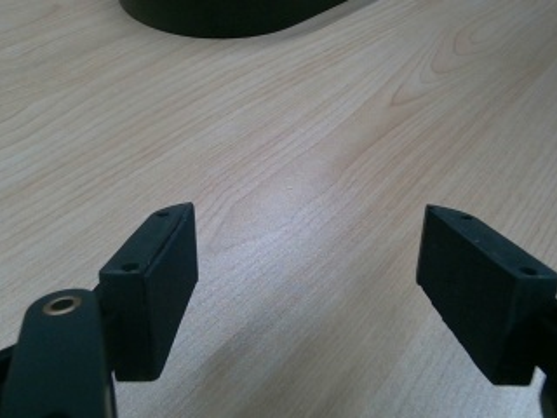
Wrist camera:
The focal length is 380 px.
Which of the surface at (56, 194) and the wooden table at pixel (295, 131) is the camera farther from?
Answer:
the wooden table at pixel (295, 131)
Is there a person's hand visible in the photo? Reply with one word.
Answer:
No
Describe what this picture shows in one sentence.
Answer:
Two dark gripper fingers are held open above a light wood-grain surface, with part of a dark, rounded object at the top edge.
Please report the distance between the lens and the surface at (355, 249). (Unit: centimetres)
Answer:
about 14.5 cm
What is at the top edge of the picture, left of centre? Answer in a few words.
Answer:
A dark object with a rounded edge
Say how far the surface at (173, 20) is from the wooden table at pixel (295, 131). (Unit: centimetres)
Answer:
about 11.6 cm
